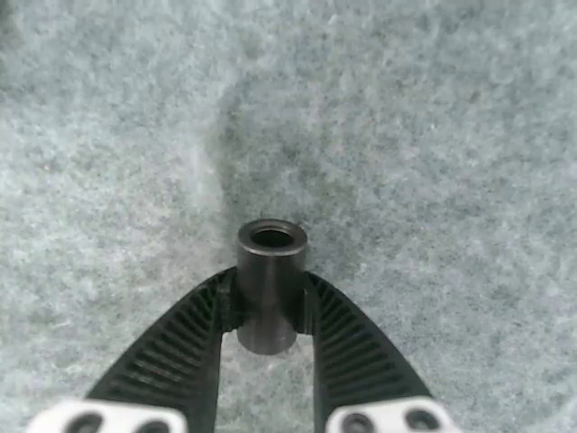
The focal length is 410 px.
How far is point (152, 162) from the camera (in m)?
0.123
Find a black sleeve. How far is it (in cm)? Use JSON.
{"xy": [270, 271], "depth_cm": 10.5}
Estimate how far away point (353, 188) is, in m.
0.124
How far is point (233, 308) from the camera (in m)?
0.115
